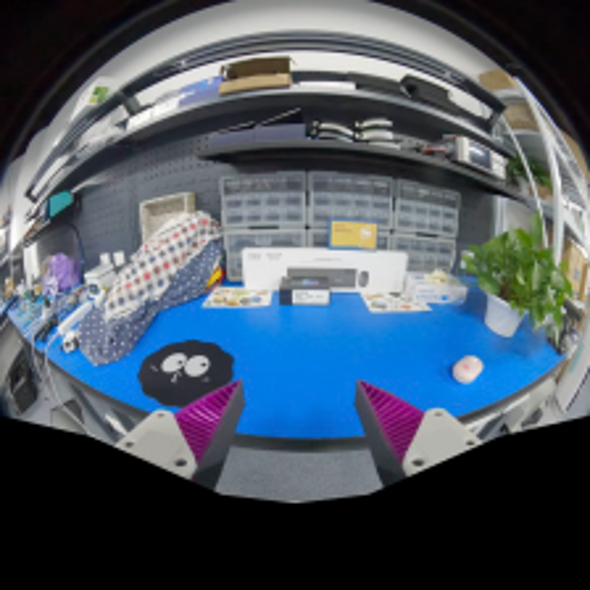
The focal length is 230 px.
Q1. Check whether the low white box located at <322, 267> lies at a greater depth than the blue tabletop located at <317, 356>. (Y/N)
A1. Y

Q2. Give me the depth of pixel <393, 196>. [metres] A rough figure will do.
A2. It's roughly 0.67 meters from the lens.

Q3. Need depth of the patterned bag located at <146, 275> from the camera. [metres] A rough figure will do.
A3. Around 0.58 meters.

Q4. i need the depth for the small pale mouse located at <467, 370>
[metres] A rough figure will do.
A4. Looks like 0.33 meters.

Q5. Would you say pixel <441, 314> sits under 0.4 meters away from the camera? (Y/N)
A5. N

Q6. Does pixel <480, 233> fall at a range of less than 1.7 meters from the camera? (Y/N)
A6. Y

Q7. How much distance separates the camera from pixel <362, 296>? [metres] A rough figure will do.
A7. Close to 0.72 meters.

